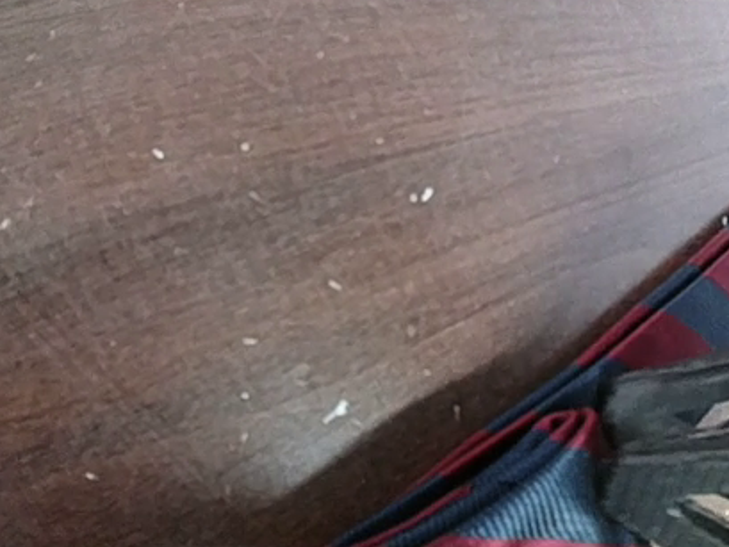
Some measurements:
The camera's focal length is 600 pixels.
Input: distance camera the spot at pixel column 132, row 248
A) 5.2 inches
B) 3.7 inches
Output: B
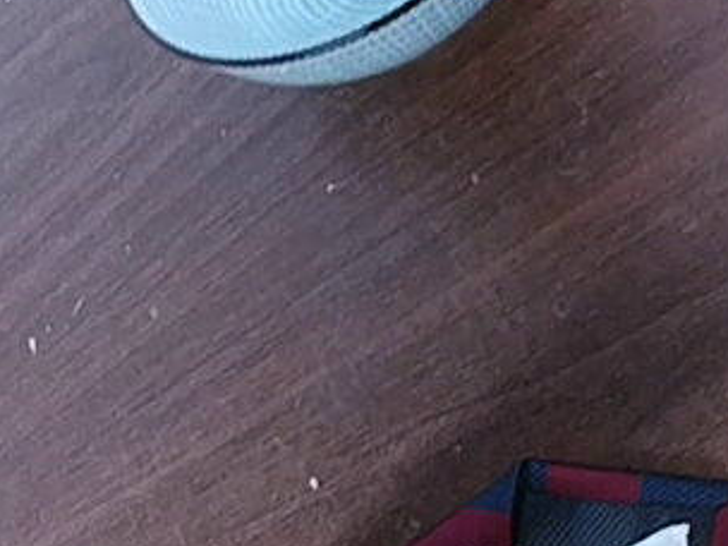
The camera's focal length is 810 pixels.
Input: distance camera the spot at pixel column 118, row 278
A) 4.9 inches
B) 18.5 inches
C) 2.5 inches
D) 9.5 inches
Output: D
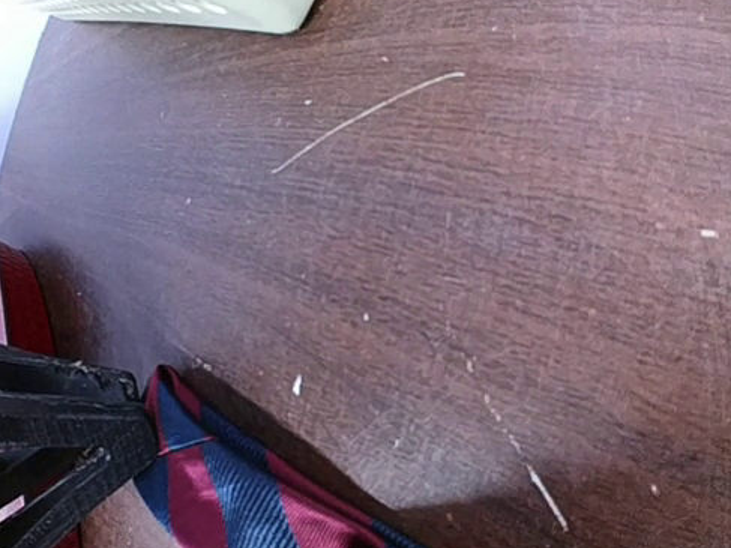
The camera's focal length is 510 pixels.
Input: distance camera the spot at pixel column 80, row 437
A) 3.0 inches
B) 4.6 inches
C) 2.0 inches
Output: B
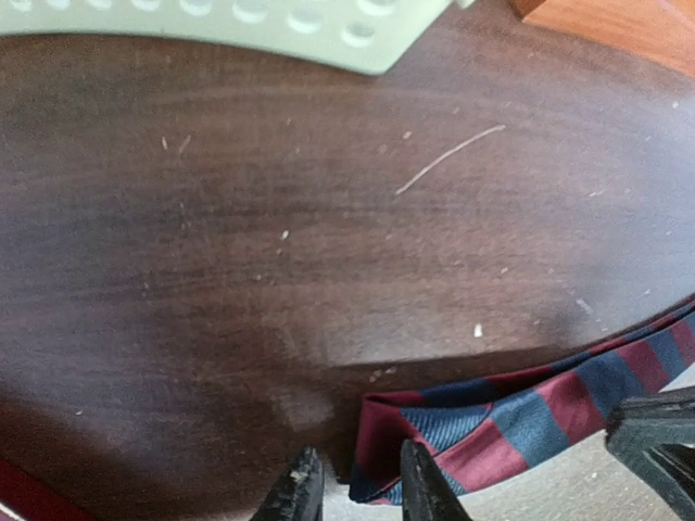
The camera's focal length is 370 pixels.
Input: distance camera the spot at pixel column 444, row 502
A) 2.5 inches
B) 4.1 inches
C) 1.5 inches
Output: A
